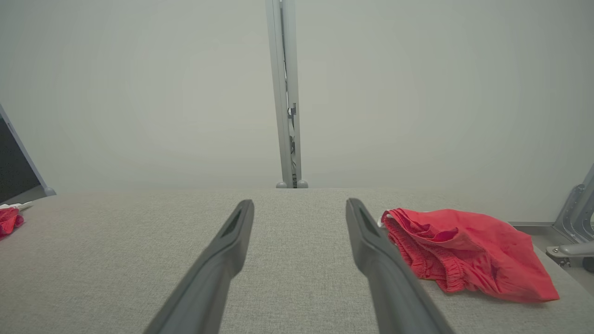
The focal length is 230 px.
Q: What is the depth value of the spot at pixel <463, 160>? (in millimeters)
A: about 730 millimeters
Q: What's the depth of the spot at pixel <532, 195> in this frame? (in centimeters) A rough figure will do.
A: about 77 centimeters
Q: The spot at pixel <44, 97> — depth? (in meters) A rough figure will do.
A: about 0.72 meters
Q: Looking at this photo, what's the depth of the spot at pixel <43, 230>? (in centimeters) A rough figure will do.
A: about 40 centimeters
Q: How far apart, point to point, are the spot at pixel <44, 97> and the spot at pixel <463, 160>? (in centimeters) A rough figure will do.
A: about 139 centimeters
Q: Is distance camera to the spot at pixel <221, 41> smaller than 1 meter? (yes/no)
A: yes
